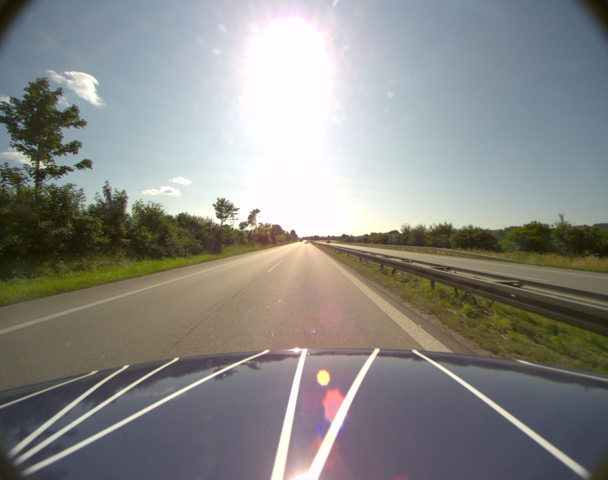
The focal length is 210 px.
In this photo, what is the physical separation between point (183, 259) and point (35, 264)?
10.6m

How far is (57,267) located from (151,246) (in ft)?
20.5

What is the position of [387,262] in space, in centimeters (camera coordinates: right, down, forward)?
(318, 79, 827)

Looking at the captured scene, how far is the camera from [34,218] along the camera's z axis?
10.1m

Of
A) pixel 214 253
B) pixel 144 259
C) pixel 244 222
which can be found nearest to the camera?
pixel 144 259

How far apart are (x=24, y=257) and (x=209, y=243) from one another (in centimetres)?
1763

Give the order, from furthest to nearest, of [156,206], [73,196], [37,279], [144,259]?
[156,206] > [144,259] > [73,196] > [37,279]

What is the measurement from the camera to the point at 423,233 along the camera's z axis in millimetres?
48193

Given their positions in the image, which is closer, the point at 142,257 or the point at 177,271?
the point at 177,271

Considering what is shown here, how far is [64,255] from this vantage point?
440 inches

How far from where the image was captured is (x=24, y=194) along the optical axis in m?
10.1

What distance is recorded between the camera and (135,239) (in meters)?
15.9

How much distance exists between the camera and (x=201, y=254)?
79.9ft

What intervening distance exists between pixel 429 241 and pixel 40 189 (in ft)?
166

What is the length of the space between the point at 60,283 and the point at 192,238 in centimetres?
1532

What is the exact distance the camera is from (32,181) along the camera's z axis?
999 centimetres

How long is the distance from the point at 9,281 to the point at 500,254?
39.7 meters

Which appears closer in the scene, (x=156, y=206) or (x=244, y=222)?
(x=156, y=206)

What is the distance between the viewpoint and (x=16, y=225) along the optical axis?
923 cm

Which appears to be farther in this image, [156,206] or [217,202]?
[217,202]

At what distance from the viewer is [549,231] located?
23.0 meters

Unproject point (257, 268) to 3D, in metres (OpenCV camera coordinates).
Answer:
(-2.87, 1.59, 12.88)

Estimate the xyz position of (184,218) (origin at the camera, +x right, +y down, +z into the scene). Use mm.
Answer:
(-16810, -3365, 29860)
